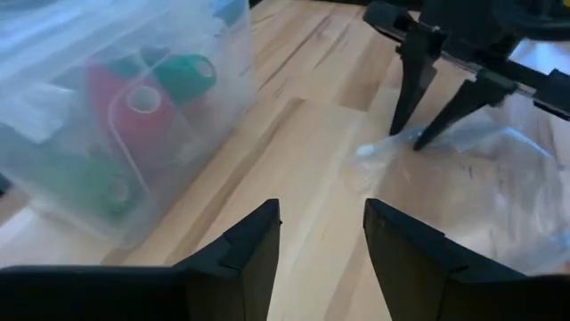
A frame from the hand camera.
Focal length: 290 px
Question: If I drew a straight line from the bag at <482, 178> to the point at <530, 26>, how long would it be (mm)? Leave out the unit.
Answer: 125

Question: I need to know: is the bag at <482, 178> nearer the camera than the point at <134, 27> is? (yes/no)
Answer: no

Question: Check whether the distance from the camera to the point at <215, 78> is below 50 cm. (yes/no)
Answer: yes

